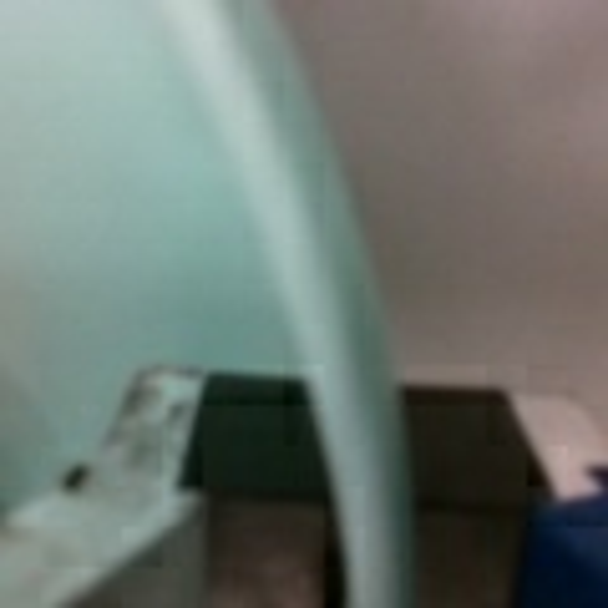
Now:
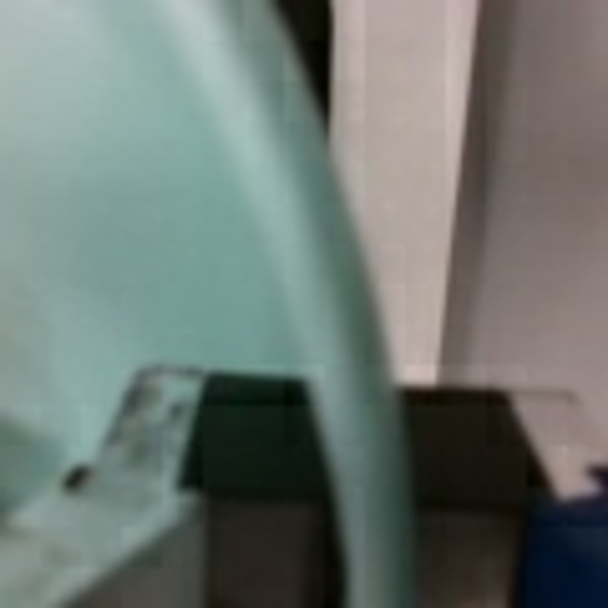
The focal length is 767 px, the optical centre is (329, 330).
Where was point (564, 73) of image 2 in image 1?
out of view
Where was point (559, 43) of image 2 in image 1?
out of view
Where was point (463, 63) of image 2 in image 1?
out of view
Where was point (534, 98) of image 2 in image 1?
out of view
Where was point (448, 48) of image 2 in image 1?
out of view
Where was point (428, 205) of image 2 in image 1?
out of view
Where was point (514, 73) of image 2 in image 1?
out of view
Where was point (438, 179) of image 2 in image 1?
out of view
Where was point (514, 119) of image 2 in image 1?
out of view
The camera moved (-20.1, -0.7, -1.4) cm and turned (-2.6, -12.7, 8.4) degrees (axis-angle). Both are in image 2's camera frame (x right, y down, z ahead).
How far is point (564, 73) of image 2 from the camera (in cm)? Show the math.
In image 1: out of view, so can't triangulate
Estimated depth ≈ 13.8 cm
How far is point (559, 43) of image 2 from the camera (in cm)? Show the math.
In image 1: out of view, so can't triangulate
Estimated depth ≈ 13.6 cm
